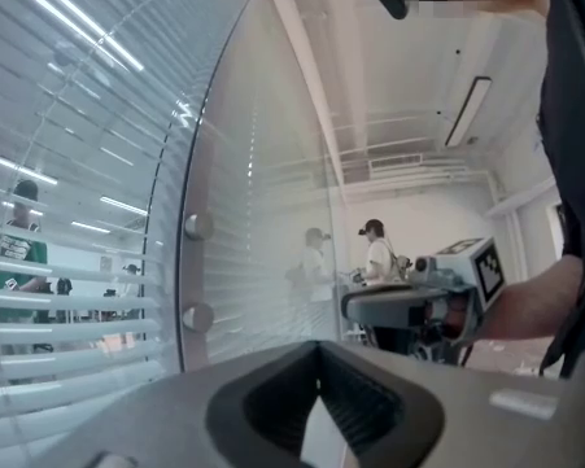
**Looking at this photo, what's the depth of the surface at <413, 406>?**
4.1cm

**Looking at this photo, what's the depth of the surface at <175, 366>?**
16.6cm

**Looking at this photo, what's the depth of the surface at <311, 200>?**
88.0cm

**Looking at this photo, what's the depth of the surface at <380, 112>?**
229.8cm

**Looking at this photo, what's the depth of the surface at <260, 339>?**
32.9cm

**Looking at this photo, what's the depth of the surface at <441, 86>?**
173.4cm

